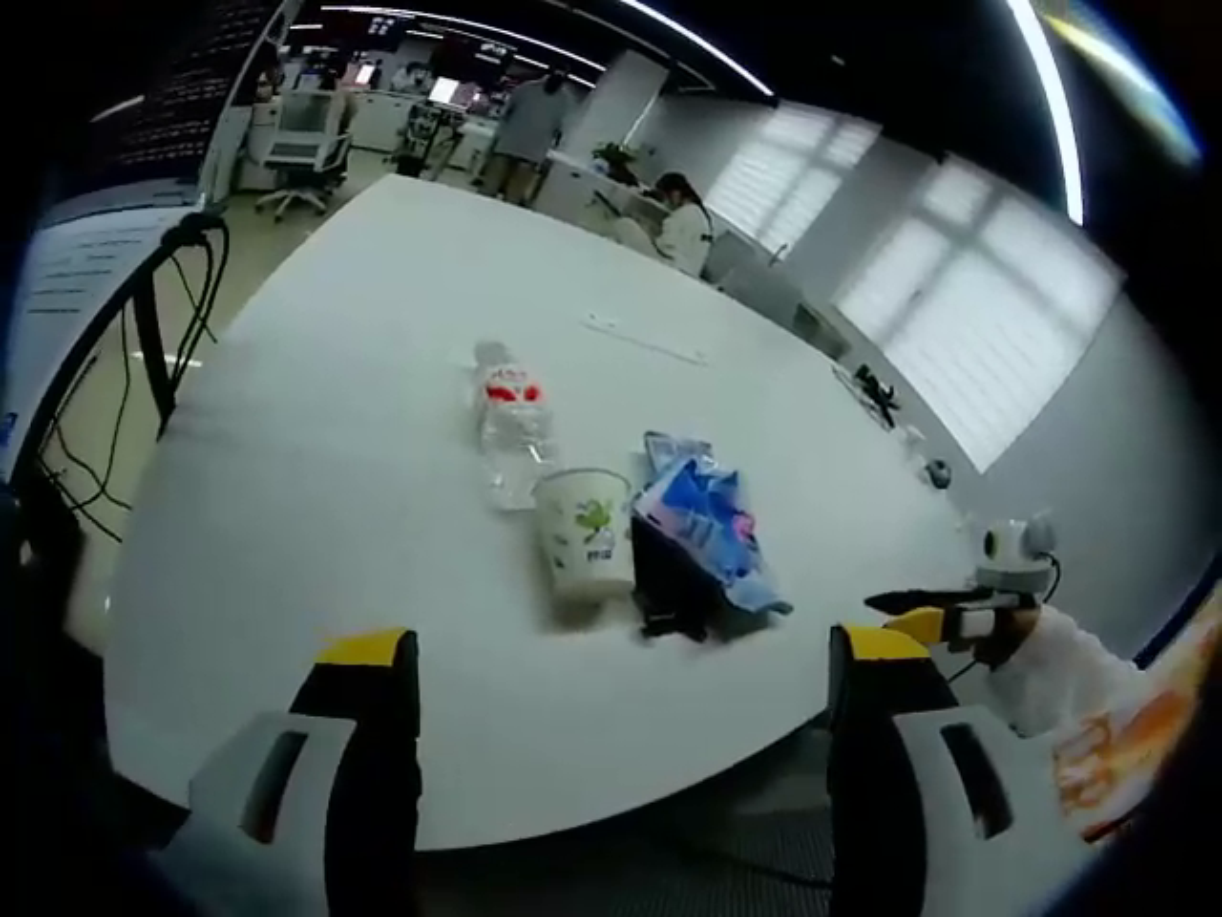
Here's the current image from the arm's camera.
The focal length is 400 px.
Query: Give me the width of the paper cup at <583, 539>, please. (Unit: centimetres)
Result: 6.1 cm
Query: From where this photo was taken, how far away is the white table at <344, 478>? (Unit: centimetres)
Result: 24.6 cm
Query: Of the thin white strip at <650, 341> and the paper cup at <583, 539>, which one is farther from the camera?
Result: the thin white strip
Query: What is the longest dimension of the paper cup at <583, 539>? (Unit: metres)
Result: 0.093 m
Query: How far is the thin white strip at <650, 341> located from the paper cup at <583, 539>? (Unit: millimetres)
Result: 493 mm
